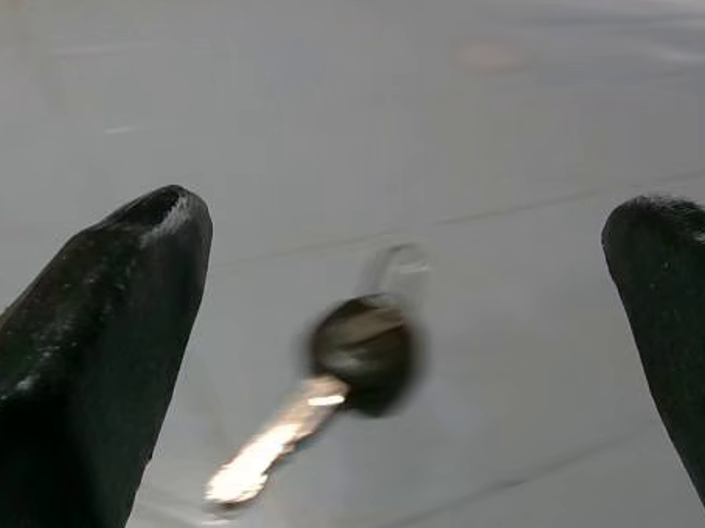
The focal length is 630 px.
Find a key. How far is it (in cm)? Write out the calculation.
Position in the image: (362, 347)
Endpoints: (213, 507), (409, 310)
Size in the image = √((409 - 213)² + (507 - 310)²) = 278 px
Real size ≈ 8.9 cm
Depth = focal length × real size / size in the image = 630 × 8.9 / 278 = 20.2 cm
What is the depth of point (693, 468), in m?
0.08
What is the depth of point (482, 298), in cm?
23.2
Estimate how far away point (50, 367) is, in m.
0.06
